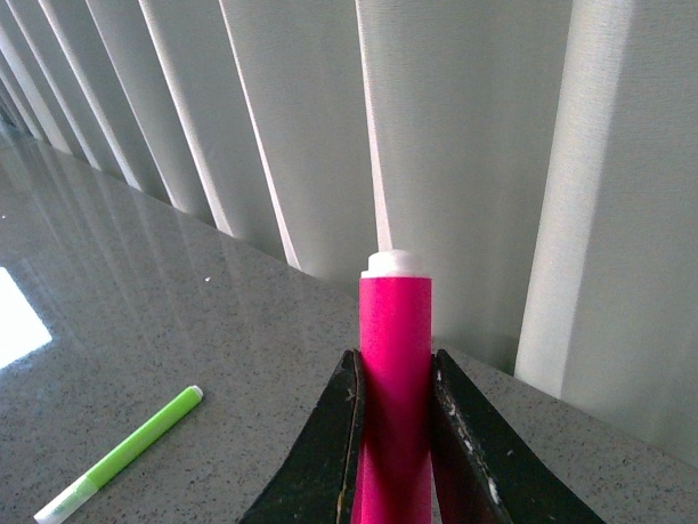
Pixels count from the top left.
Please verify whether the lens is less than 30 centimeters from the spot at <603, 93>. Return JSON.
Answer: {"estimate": true}
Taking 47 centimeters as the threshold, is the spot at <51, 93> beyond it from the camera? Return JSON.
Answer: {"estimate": true}
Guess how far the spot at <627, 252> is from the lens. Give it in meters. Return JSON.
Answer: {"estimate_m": 0.259}
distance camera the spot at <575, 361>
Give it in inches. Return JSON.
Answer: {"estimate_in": 12.5}
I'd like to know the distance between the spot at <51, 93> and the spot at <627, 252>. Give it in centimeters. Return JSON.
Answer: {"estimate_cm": 116.2}
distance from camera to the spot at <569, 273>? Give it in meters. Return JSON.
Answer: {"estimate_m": 0.276}
